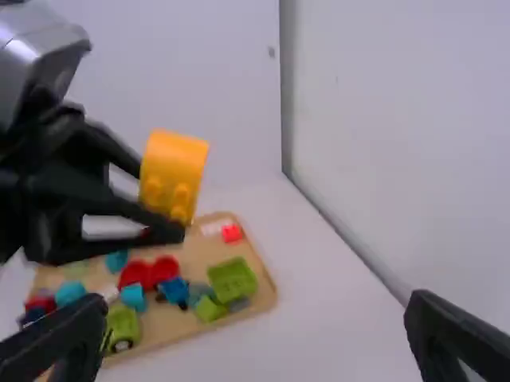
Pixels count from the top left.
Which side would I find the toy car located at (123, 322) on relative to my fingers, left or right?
Left
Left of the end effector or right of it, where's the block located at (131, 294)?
Left
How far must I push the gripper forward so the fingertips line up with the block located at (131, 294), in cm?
29 cm
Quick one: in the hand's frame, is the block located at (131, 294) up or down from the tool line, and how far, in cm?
27 cm down
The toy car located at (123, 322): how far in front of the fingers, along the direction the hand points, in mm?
246 mm
